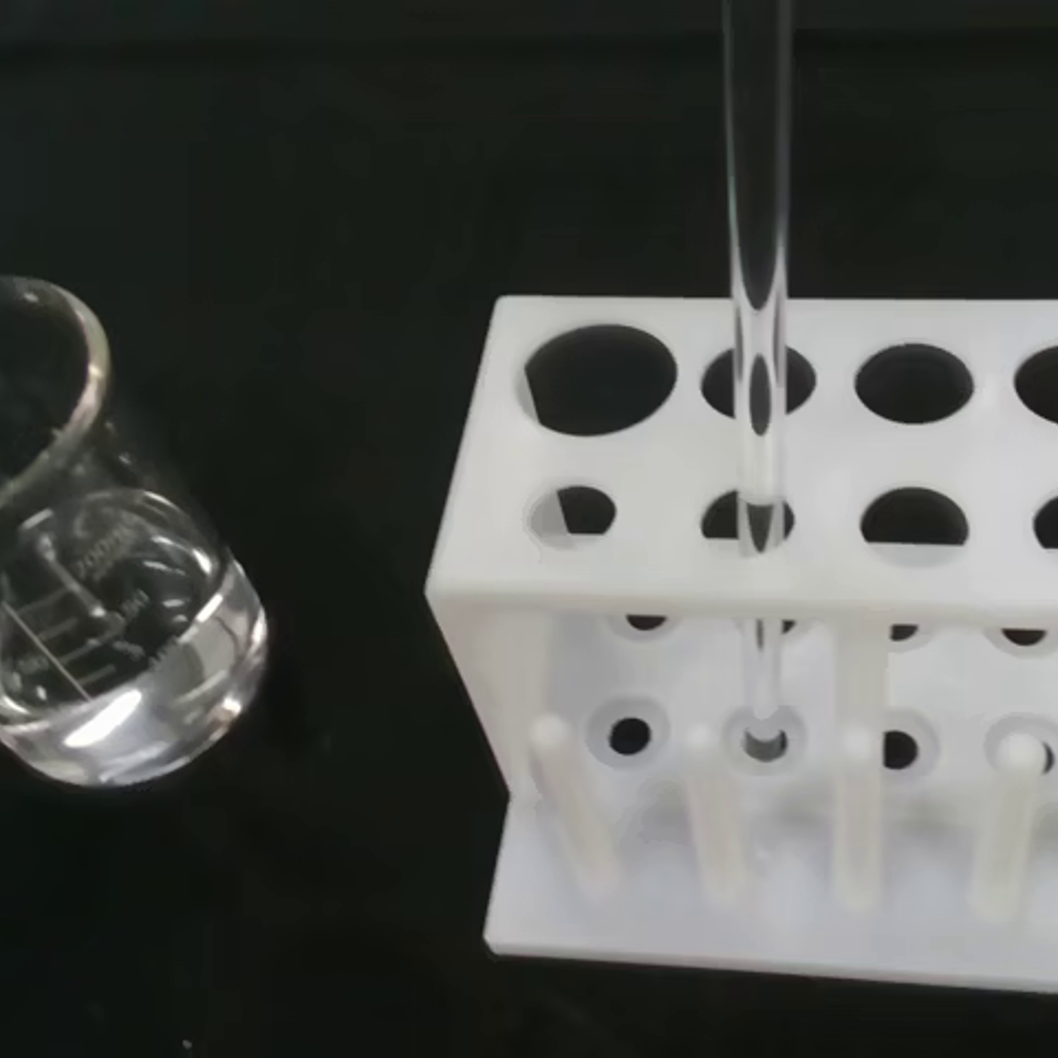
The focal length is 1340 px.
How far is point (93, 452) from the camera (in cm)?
25.0
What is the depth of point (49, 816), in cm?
30.5
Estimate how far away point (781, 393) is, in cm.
23.0
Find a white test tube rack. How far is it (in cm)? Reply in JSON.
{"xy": [483, 552], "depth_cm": 23.0}
